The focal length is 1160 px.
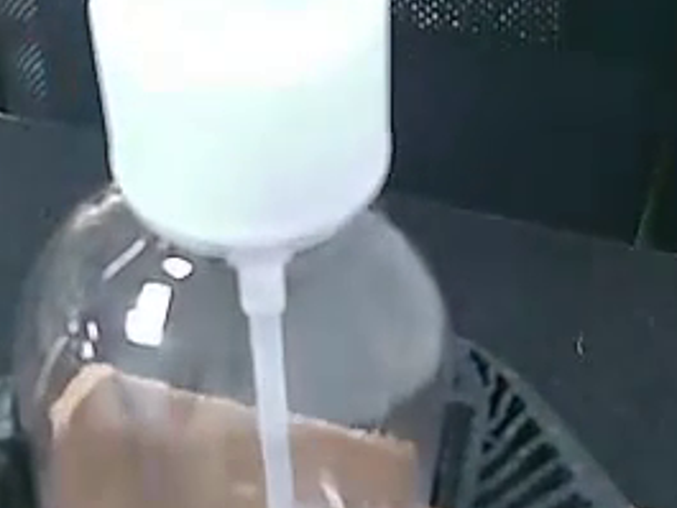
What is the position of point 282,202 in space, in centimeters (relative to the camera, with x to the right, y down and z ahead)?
(-0.5, -0.4, 9.7)

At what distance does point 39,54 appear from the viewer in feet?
1.984

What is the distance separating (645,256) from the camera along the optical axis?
0.314 metres

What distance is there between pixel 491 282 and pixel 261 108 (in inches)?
8.82

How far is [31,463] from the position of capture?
11.5 centimetres

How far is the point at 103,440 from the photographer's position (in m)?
0.110

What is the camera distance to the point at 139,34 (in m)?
0.091

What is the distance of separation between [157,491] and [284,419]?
1.5 centimetres

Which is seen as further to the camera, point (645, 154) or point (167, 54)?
point (645, 154)

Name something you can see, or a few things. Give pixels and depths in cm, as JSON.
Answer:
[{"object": "bottle", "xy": [231, 343], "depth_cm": 10.6}]

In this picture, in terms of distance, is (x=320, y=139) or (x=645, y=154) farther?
(x=645, y=154)

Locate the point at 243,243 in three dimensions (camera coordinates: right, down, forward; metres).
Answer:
(-0.008, -0.001, 0.100)

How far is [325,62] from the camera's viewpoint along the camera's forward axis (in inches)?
3.60

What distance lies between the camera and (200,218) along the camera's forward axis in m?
0.099

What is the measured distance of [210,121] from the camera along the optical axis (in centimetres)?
9.2

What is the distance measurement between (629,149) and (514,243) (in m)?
0.230

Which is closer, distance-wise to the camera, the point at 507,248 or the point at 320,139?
the point at 320,139
